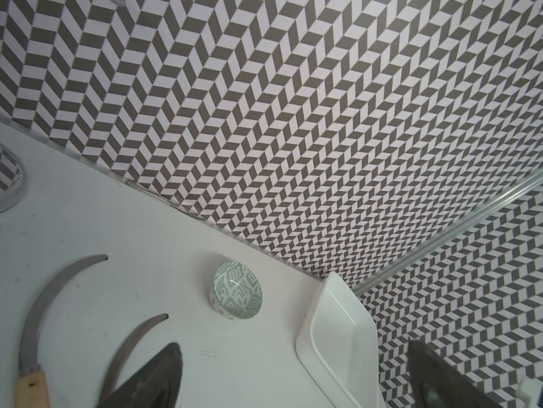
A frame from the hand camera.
Is the point at (471, 87) less than 0.8 m from the camera? (Y/N)
=> Y
How far is the point at (105, 49) from the point at (483, 41)? Answer in a sentence.
=> A straight line from the point at (105, 49) to the point at (483, 41) would be 0.689 m long.
Between the point at (96, 209) and the point at (272, 142), what's the distance? Answer in a sentence.
=> Measured point to point, the point at (96, 209) and the point at (272, 142) are 0.361 m apart.
